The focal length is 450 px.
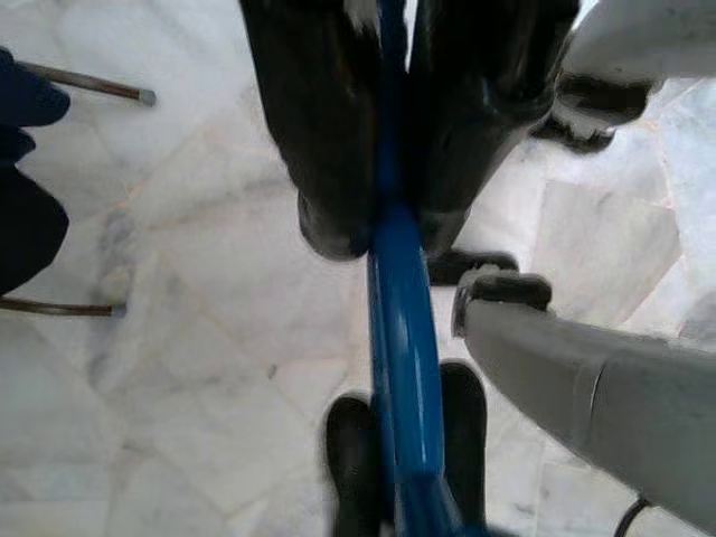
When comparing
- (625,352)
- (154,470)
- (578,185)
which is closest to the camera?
(625,352)

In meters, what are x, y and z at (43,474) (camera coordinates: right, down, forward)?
(-0.693, 0.432, 0.965)

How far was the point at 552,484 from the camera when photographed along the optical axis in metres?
0.892

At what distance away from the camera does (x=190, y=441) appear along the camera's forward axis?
0.917 m

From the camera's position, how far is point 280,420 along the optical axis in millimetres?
884

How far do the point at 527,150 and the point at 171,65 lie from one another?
608 millimetres

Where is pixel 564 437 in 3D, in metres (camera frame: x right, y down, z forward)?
(0.122, 0.095, 0.263)

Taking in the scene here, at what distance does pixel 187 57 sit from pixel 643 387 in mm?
789

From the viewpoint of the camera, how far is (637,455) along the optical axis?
21.6 cm

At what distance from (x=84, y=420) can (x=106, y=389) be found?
0.095 meters

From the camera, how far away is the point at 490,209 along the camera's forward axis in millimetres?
745

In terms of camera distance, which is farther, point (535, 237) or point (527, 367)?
point (535, 237)

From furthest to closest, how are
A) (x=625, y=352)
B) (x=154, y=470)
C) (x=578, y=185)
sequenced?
(x=154, y=470) → (x=578, y=185) → (x=625, y=352)

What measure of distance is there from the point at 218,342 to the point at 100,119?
44.9 centimetres

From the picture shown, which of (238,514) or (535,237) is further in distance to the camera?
(238,514)

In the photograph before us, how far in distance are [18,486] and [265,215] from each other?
0.844 metres

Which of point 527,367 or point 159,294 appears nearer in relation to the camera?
point 527,367

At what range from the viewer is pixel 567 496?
89.4 cm

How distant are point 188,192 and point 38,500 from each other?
2.596 ft

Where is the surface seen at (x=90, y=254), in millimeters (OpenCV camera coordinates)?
(-506, -44, 828)

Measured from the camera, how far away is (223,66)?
28.73 inches

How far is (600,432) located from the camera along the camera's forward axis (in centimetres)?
23.6

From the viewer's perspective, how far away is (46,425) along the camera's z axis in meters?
0.937
